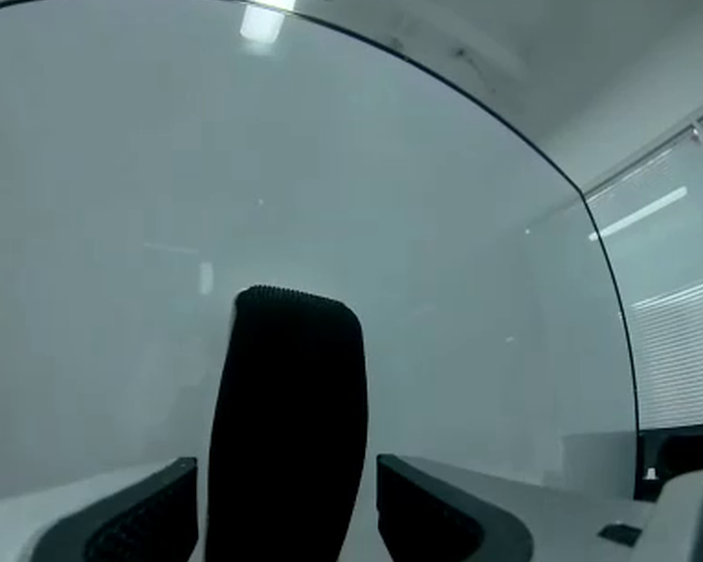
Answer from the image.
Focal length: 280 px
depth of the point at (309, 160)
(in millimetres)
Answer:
173 millimetres.
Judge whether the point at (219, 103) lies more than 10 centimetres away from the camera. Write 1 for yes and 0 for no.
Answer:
1
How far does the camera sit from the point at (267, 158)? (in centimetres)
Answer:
15.8 centimetres.
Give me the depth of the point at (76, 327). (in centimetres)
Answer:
7.6 centimetres.
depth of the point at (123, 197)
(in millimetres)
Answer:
106 millimetres.
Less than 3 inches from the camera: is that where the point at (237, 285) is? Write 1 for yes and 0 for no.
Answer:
0
